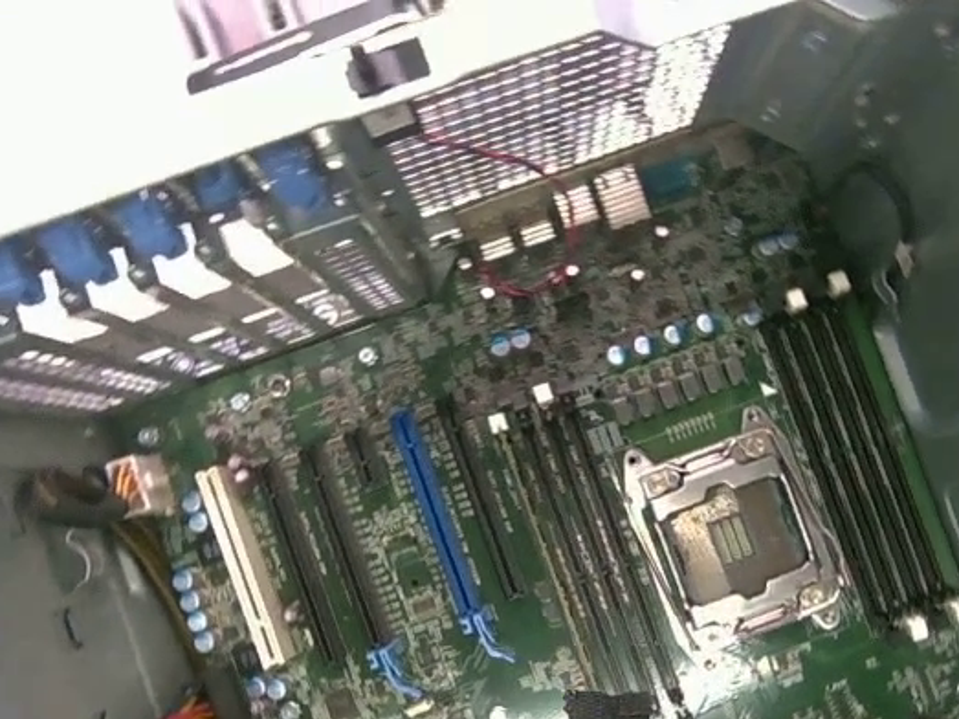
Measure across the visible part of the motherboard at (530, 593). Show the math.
True size ≈ 30.6 cm
Edges: (250, 700), (912, 448)
Apparent size = √((912 - 250)² + (700 - 448)²) = 708 px
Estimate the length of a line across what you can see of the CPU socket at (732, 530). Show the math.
True size ≈ 8.3 cm
Edges: (696, 451), (777, 627)
Apparent size = √((777 - 696)² + (627 - 451)²) = 194 px
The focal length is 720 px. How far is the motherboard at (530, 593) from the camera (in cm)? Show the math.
Distance = focal length · true size / apparent size = 720 · 30.6 / 708 = 31.1 cm
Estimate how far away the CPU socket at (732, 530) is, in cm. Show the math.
Distance = focal length · true size / apparent size = 720 · 8.3 / 194 = 30.8 cm
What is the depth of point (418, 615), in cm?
31.1
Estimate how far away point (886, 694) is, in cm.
31.6
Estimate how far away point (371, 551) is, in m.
0.312
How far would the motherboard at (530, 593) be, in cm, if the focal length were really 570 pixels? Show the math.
Distance = focal length · true size / apparent size = 570 · 30.6 / 708 = 24.6 cm
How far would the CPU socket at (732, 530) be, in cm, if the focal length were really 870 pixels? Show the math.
Distance = focal length · true size / apparent size = 870 · 8.3 / 194 = 37.2 cm
